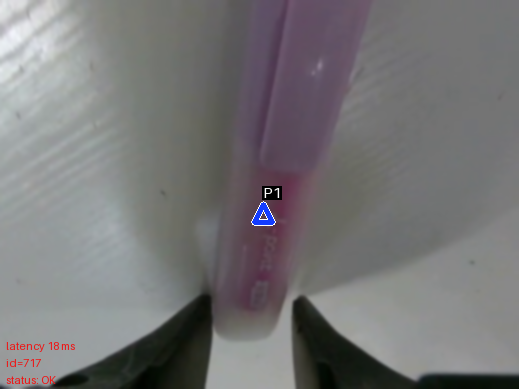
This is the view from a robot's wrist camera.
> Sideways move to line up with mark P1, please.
0.005 m right
